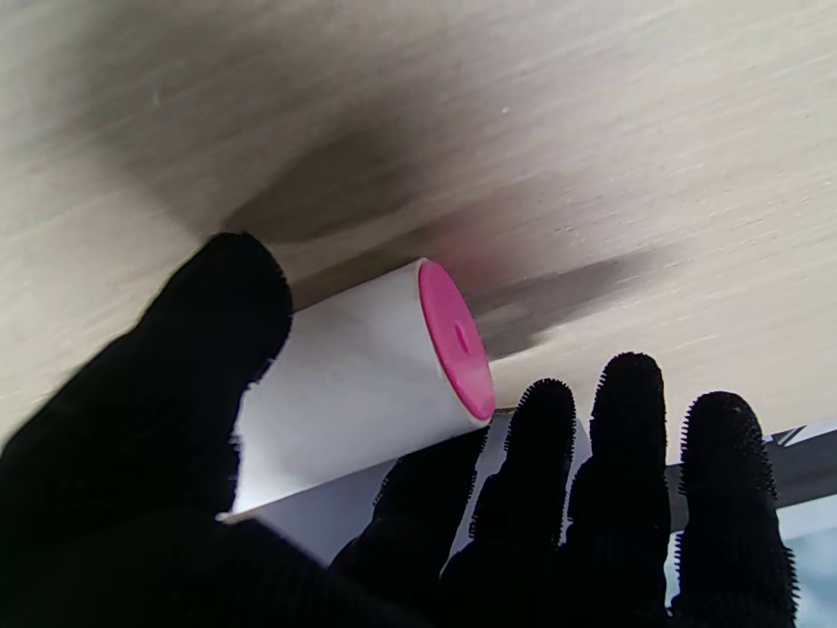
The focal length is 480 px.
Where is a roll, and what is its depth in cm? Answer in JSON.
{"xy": [373, 388], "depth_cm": 10.2}
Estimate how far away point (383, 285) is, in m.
0.108
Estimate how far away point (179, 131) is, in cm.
8.2
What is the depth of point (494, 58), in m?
0.084
